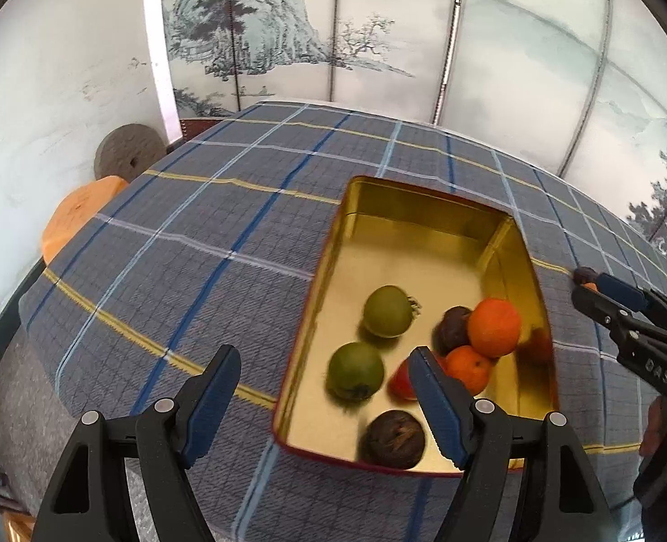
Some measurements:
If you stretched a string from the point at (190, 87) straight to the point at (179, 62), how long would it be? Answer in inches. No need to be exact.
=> 7 in
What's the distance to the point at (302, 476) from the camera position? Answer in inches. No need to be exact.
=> 5 in
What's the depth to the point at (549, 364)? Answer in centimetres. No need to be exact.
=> 14 cm
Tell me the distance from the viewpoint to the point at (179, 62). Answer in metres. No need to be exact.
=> 1.02 m
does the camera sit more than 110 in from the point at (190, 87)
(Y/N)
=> N
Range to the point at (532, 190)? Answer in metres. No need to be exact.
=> 0.39 m
